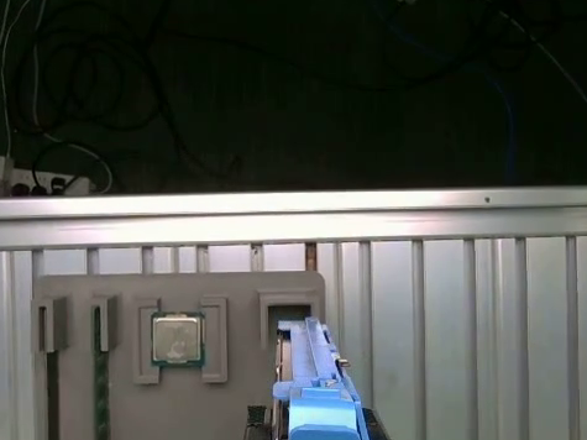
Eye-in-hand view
estimated depth of the surface at <384, 77>:
122 cm
the processor chip depth (from camera):
33 cm
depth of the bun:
not in view
the surface at <119, 187> to the grey parts holder at <239, 406> straight line:
94 cm
d(the surface at <153, 209>, the surface at <462, 273>):
23 cm
